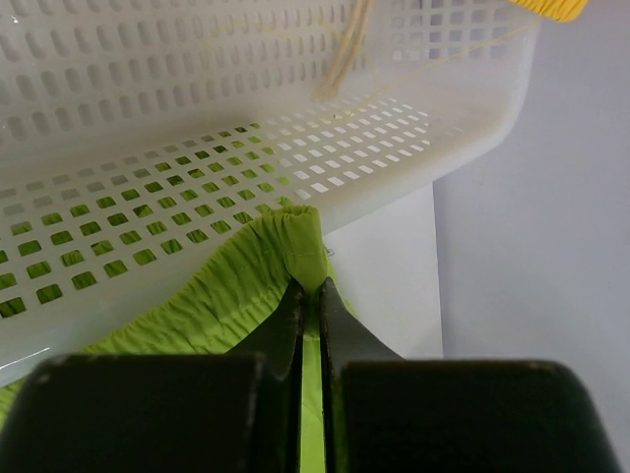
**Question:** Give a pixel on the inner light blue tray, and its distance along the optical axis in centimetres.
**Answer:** I can't find the inner light blue tray in this picture.

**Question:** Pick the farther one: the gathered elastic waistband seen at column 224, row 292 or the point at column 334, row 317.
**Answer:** The gathered elastic waistband seen at column 224, row 292, I'd say.

